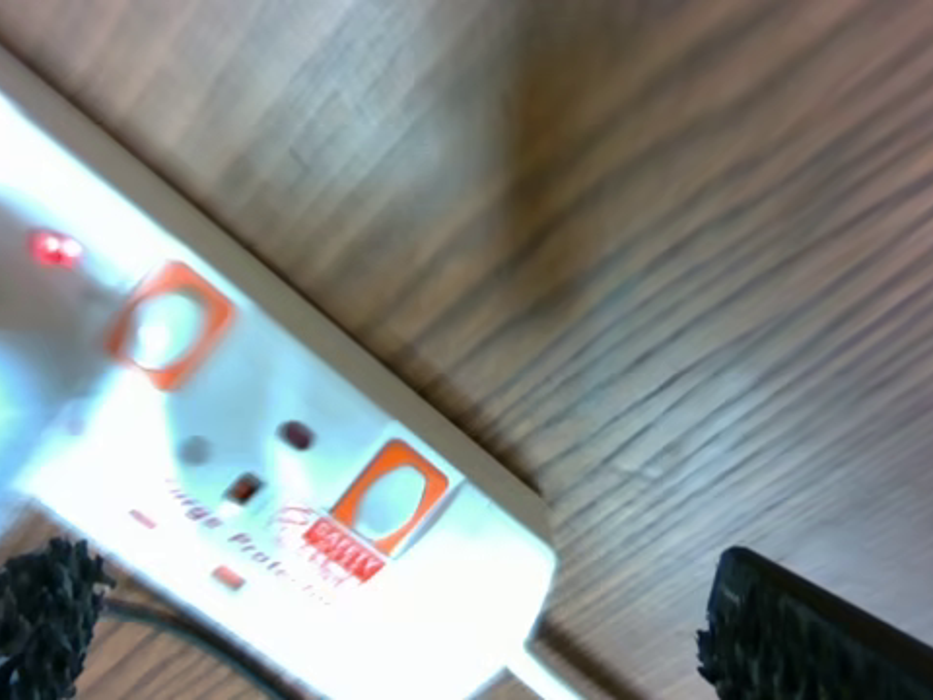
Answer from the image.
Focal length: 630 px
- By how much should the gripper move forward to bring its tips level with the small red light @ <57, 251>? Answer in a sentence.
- Ignoring sideways offset, the small red light @ <57, 251> is ahead of the fingertips along the approach axis by 37 millimetres.
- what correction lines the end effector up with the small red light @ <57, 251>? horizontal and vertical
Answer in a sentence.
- Getting the TCP in line with the small red light @ <57, 251> takes 63 millimetres left and 40 millimetres up.
